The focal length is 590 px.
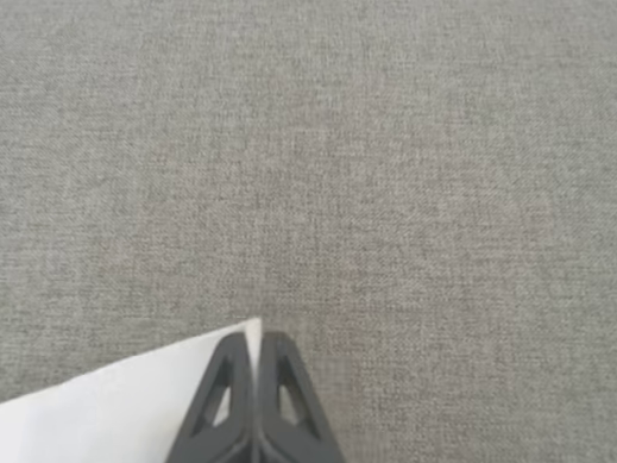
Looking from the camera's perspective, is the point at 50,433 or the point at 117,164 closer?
the point at 50,433

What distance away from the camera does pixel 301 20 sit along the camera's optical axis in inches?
7.32

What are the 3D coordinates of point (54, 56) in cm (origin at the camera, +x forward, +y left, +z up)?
(17.7, 7.7, 5.3)

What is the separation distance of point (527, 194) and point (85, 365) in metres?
0.12

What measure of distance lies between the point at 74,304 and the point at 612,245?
13.3cm

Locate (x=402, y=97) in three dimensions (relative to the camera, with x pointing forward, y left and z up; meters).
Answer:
(0.170, -0.026, 0.037)

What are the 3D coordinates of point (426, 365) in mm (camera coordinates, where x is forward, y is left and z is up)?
(133, -27, -31)

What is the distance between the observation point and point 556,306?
0.462 ft

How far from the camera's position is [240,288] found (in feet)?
0.46

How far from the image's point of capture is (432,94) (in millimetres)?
171

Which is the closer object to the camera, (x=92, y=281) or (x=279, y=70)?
(x=92, y=281)

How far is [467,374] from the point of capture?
132 mm

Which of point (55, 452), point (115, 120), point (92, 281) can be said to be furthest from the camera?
point (115, 120)

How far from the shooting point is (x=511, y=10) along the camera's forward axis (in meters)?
0.19

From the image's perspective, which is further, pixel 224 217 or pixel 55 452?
pixel 224 217

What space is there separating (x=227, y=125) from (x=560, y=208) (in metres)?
0.09

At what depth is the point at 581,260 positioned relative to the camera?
0.481 ft

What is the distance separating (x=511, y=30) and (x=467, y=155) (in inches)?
1.97

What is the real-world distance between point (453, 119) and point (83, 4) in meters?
0.12

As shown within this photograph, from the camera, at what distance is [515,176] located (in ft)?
0.52

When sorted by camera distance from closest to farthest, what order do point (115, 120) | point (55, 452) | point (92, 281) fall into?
1. point (55, 452)
2. point (92, 281)
3. point (115, 120)

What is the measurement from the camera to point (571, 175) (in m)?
0.16

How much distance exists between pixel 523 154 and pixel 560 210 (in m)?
0.02
